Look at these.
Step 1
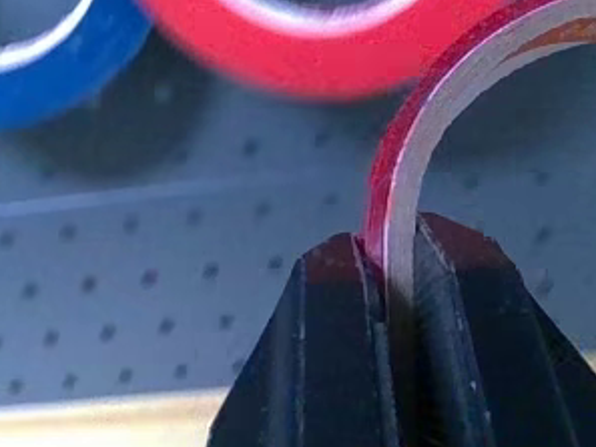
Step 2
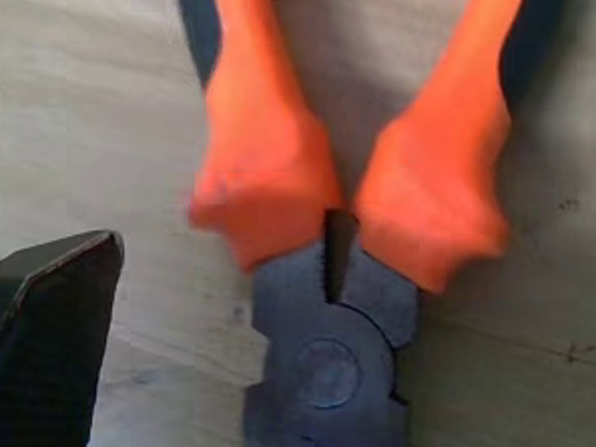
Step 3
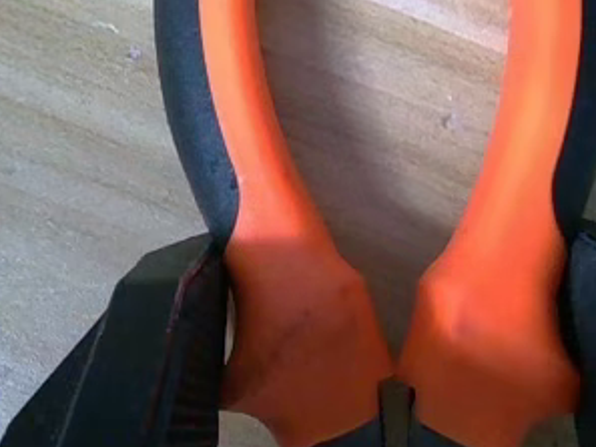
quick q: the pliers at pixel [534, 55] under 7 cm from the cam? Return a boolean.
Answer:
false
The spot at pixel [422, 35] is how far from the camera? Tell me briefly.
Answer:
The camera is 11.1 cm from the spot at pixel [422, 35].
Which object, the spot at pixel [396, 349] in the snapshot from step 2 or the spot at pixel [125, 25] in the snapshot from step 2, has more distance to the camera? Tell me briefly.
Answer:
It's the spot at pixel [125, 25] in the snapshot from step 2.
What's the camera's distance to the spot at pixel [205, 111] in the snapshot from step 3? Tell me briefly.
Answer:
That's 9.3 cm.
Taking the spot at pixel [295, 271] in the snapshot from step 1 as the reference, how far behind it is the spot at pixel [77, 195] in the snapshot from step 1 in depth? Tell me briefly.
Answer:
Just about 20.1 cm.
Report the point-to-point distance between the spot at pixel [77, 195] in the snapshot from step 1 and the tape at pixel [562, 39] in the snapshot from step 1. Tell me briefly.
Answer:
It comes to 21.6 cm.
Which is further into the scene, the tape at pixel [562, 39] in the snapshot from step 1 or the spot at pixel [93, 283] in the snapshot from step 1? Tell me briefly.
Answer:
The spot at pixel [93, 283] in the snapshot from step 1 is more distant.
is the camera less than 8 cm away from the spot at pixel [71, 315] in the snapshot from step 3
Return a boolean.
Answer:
false
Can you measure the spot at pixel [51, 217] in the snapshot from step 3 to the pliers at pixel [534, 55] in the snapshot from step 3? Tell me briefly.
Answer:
Just about 6.8 cm.
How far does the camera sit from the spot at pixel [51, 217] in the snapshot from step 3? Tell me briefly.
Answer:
It's about 11.1 cm away.
